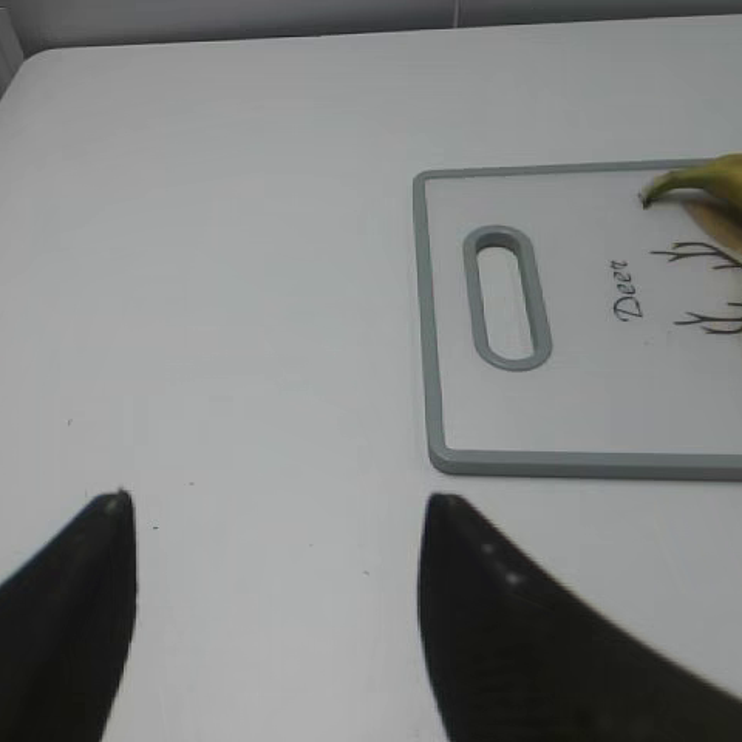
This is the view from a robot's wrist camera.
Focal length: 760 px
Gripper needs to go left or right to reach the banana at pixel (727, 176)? right
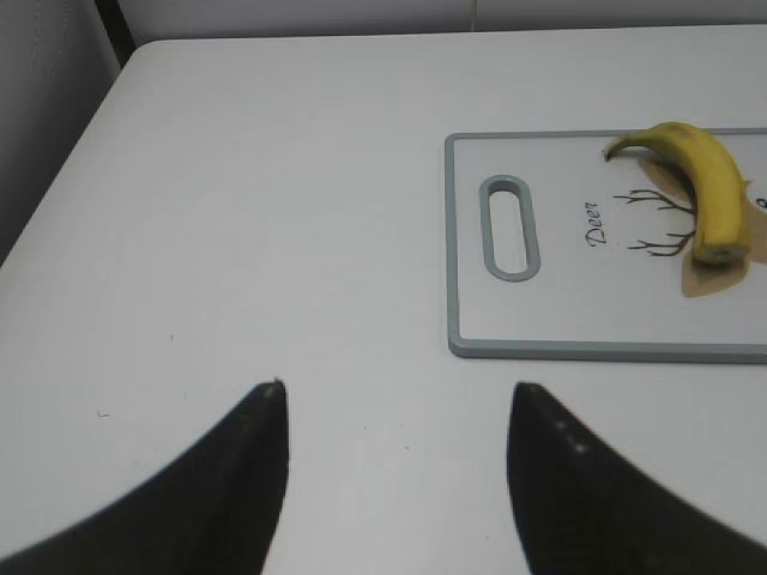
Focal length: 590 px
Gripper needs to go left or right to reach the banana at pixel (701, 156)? right
